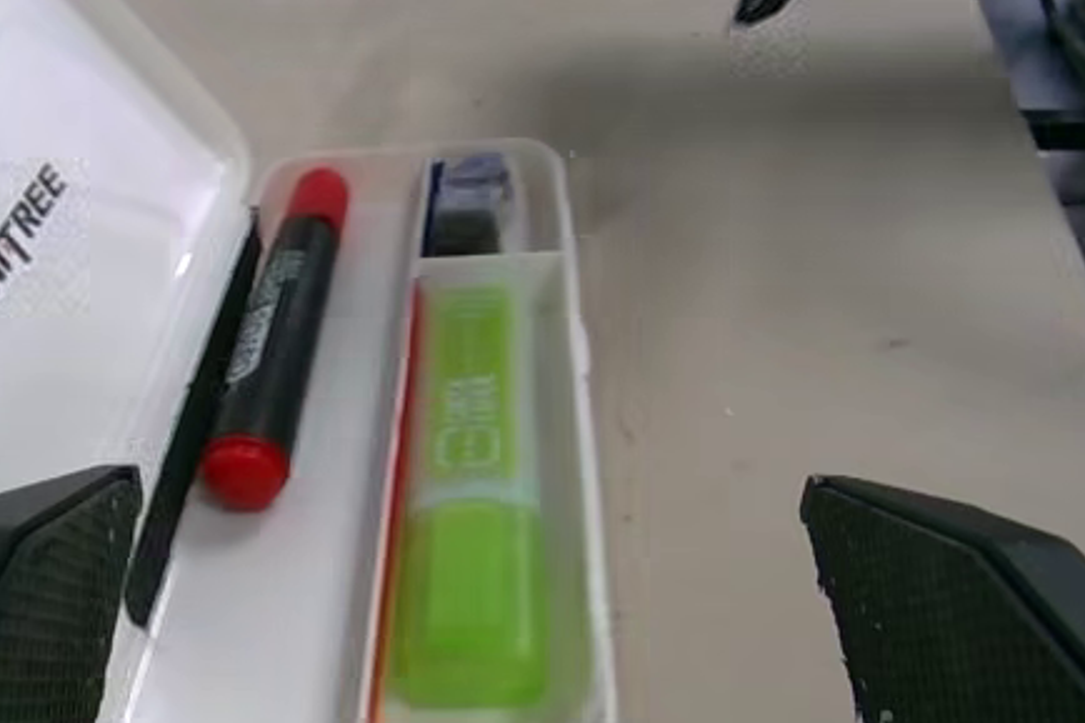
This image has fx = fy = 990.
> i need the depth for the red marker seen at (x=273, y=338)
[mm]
226
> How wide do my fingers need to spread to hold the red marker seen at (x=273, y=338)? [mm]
17
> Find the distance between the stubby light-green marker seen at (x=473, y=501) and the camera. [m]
0.184
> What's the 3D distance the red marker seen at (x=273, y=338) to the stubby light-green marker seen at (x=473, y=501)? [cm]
7.0
